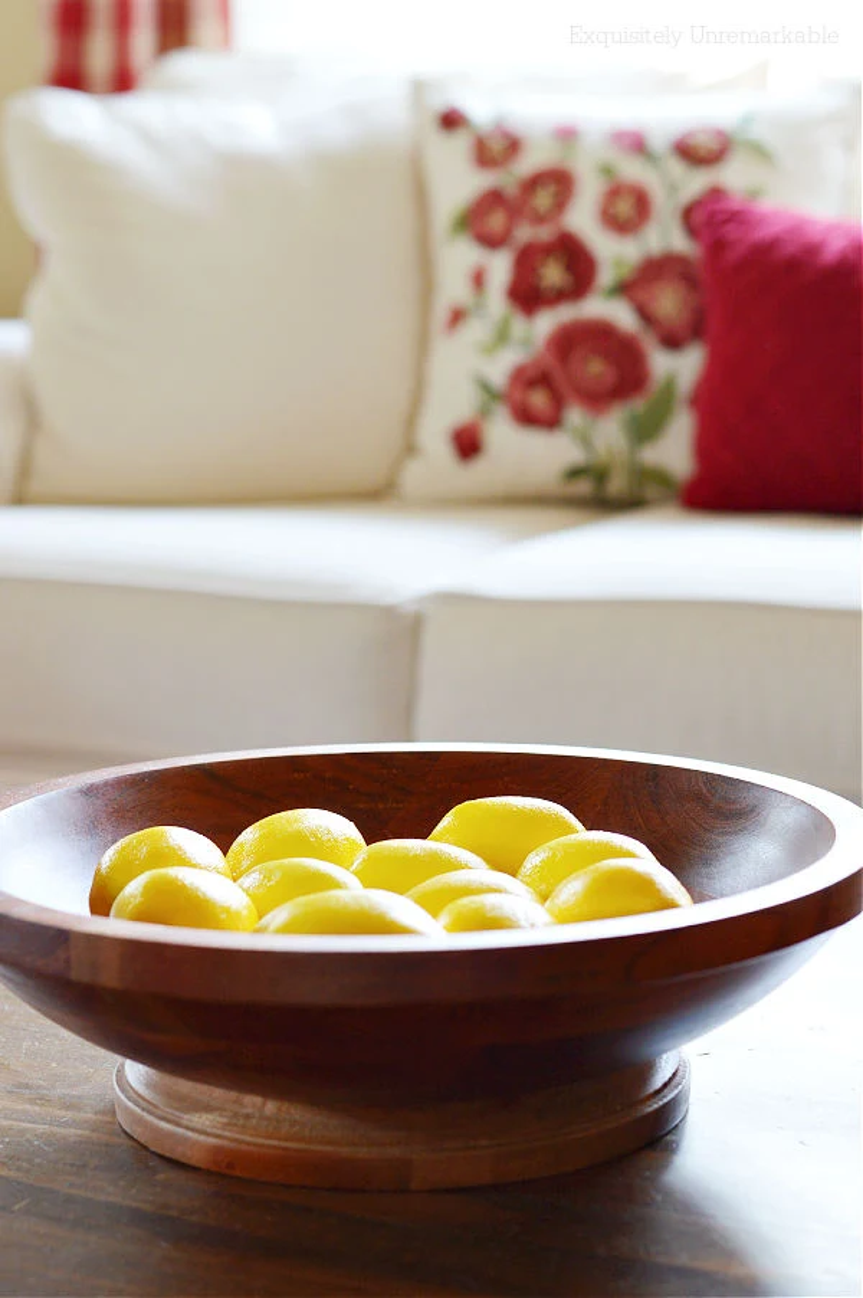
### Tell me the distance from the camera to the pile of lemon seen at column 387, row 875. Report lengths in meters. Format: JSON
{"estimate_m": 1.250}

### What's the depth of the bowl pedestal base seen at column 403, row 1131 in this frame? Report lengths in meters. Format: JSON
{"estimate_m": 1.150}

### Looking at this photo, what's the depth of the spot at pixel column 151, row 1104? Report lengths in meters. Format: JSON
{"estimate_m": 1.213}

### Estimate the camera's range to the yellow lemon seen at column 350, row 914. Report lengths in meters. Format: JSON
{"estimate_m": 1.117}

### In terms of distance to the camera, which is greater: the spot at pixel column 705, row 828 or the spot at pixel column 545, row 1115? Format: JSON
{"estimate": "spot at pixel column 705, row 828"}

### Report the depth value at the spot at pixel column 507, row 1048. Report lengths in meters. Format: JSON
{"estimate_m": 1.086}

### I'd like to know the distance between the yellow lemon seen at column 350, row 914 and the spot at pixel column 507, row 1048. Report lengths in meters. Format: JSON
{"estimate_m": 0.092}

